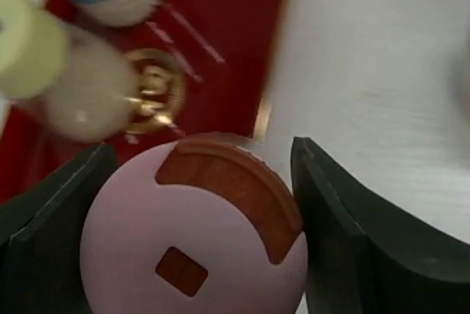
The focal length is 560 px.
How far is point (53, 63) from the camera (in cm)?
27.4
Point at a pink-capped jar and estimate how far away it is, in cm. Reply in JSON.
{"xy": [191, 290], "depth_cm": 10.3}
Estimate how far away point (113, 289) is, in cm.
10.5
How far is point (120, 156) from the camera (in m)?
0.342
